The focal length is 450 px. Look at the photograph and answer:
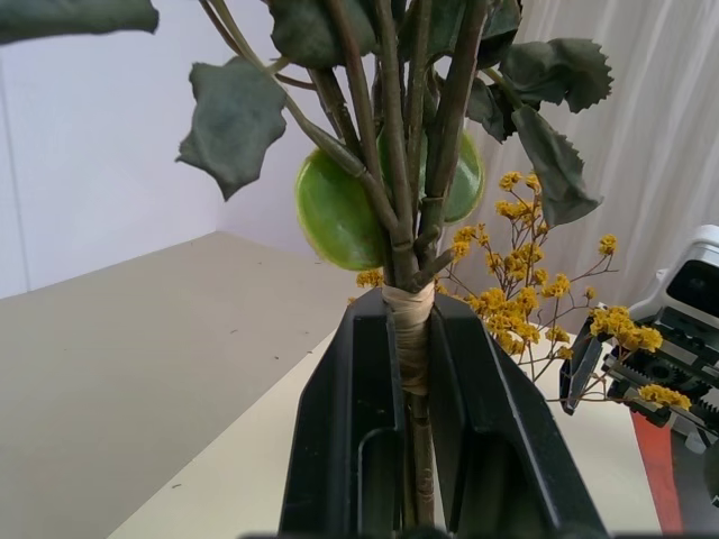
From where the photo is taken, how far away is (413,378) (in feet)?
0.30

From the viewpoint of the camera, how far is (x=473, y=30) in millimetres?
80

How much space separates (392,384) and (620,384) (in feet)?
0.92

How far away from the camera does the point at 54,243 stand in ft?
1.95

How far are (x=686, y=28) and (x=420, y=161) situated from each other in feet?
4.84

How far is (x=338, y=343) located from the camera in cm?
8.1

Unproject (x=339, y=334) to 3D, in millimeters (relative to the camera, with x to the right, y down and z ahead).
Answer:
(-4, 12, 83)

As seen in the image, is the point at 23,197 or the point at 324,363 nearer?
the point at 324,363

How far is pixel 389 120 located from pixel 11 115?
0.62m

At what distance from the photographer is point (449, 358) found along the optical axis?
0.07 meters

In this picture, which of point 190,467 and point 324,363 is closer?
point 324,363

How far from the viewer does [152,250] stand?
0.77m

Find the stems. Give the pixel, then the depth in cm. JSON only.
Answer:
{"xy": [410, 281], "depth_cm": 8.7}

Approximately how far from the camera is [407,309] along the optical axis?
89 mm

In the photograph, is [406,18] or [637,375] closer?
[406,18]

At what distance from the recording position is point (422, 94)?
8.2 centimetres

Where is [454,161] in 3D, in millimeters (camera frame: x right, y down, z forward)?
(18, -22, 86)

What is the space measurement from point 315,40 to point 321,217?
3.1 centimetres
